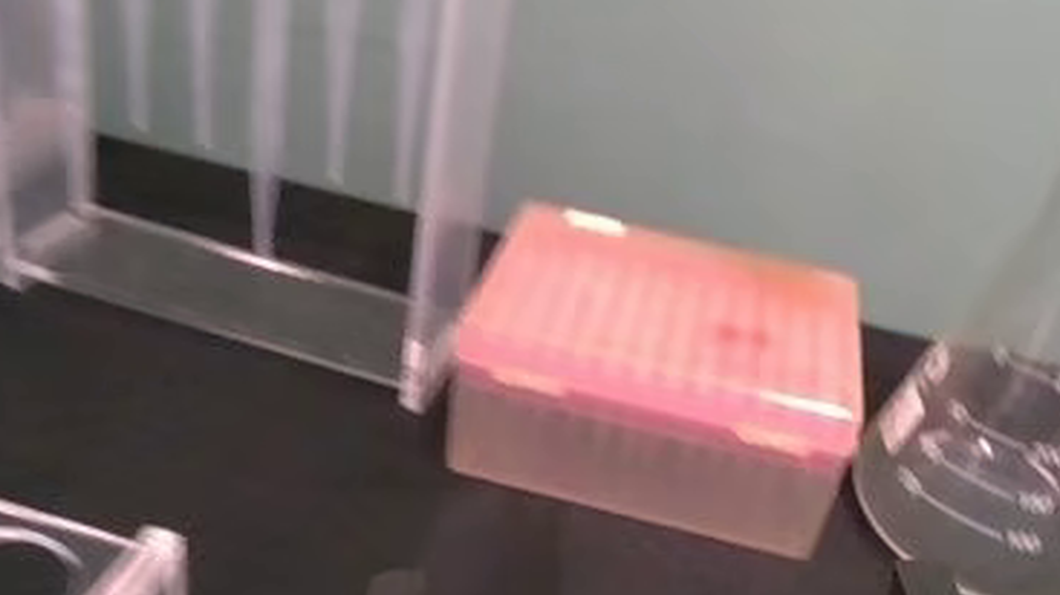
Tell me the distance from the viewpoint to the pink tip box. 12 in
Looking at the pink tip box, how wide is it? 4 in
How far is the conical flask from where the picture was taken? 12 in
